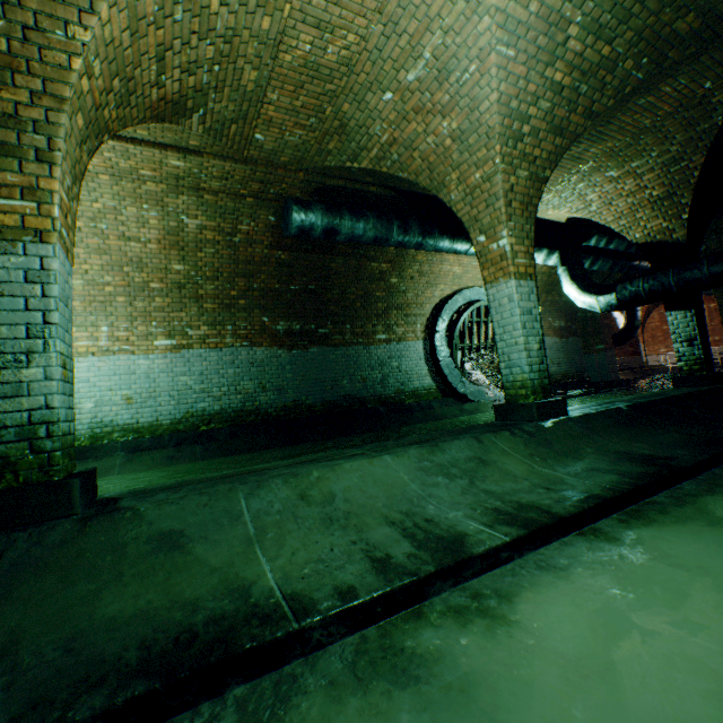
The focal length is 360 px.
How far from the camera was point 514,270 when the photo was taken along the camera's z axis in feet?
15.2

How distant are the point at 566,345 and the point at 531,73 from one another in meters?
11.0

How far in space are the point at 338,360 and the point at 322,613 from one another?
24.2 ft

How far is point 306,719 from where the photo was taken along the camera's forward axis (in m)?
1.18

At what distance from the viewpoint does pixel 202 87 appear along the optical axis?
3.97 metres

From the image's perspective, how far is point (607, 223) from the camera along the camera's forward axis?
25.2ft

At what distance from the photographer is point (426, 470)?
3.09 meters

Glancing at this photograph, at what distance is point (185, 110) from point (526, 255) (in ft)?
14.7

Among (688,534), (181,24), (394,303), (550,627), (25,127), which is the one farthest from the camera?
(394,303)

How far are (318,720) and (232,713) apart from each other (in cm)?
31

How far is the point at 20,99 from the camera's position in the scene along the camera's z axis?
239cm

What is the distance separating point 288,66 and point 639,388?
15.0 meters

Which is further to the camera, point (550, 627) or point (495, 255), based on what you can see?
point (495, 255)

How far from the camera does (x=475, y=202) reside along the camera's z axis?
16.0 feet

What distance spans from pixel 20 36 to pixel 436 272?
28.5ft

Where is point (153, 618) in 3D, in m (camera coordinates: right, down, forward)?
(-0.93, 1.14, 1.60)

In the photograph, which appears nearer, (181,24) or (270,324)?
(181,24)

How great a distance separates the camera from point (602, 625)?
57.5 inches

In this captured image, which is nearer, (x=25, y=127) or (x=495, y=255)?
(x=25, y=127)

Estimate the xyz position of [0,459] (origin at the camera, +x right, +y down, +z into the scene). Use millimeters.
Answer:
(-2204, 597, 2207)

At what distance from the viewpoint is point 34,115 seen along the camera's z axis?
2.43 meters

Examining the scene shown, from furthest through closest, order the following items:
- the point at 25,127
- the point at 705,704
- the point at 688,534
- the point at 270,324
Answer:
1. the point at 270,324
2. the point at 25,127
3. the point at 688,534
4. the point at 705,704

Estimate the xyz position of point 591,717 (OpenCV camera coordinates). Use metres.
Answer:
(0.68, 1.06, 1.08)
